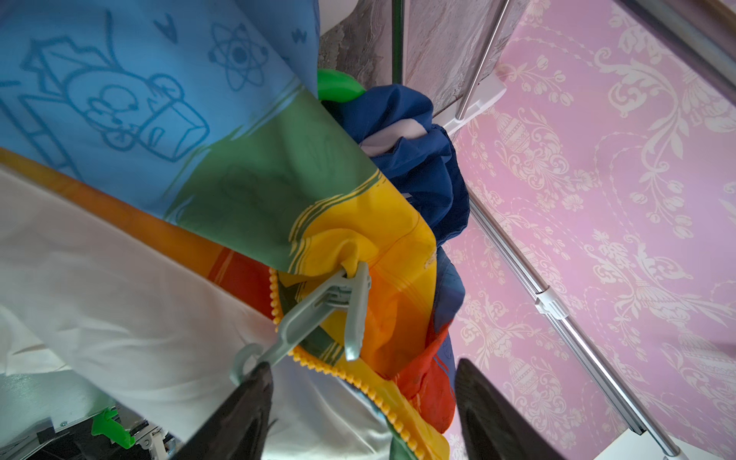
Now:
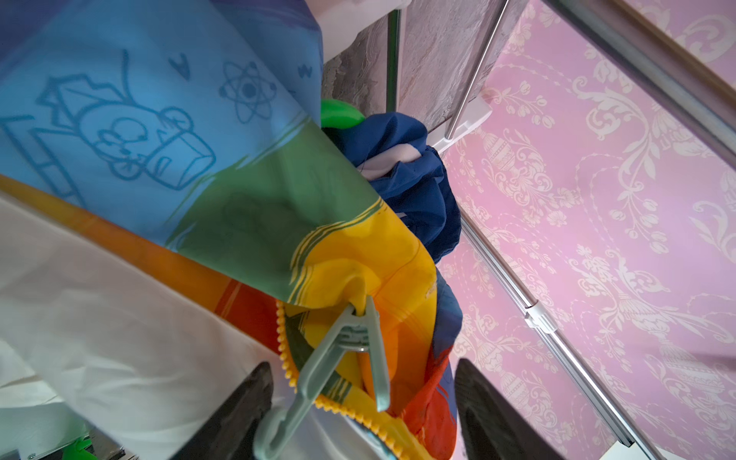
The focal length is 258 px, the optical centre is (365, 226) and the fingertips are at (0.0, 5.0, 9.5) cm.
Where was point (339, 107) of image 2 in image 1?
[338, 78]
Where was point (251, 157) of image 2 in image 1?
[245, 127]
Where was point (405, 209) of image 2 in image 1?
[410, 189]
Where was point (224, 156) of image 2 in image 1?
[217, 127]
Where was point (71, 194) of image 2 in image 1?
[66, 165]
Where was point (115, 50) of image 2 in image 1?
[97, 11]
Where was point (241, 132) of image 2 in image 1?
[233, 101]
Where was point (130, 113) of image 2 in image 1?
[118, 80]
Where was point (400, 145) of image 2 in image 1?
[404, 120]
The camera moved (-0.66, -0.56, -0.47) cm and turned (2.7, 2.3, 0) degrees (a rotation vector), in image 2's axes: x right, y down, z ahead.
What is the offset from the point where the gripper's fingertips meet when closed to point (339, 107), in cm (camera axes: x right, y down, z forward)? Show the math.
Same point in image 1: (338, 78)
Lens distortion: small, but non-square pixels can throw off triangulation
Depth by eye ≈ 16.0 cm
Right of the camera ≈ -1.6 cm
Down from the camera ≈ -6.9 cm
Offset = (right, down, depth) - fingertips = (-1.6, -6.9, 16.0) - (0.0, 5.0, 9.5) = (-1.6, -11.9, 6.5) cm
If I closed now, would that point be between the fingertips? no
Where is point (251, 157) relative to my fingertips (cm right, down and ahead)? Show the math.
Same point in image 1: (245, 127)
Lens distortion: small
Corrected for the turn = (245, 127) rotated by (-2.7, -2.3, 0) degrees = (234, 139)
Disparity in y = 139 - 157 = -18 px
Pixels from centre = 139 - 226 = -87 px
Depth = (focal length * move down - pixels from centre * move ahead) / disparity = (258 * (-0.56) - (-87) * (-0.47)) / (-18) = (-144.48 - 40.89) / (-18) = -185.37 / (-18) = 10.3 cm
Right of the camera ≈ -4.5 cm
Down from the camera ≈ -2.6 cm
Offset = (right, down, depth) - fingertips = (-4.5, -2.6, 10.3) - (0.0, 5.0, 9.5) = (-4.5, -7.6, 0.8) cm
If I closed now, would that point be between the fingertips? no
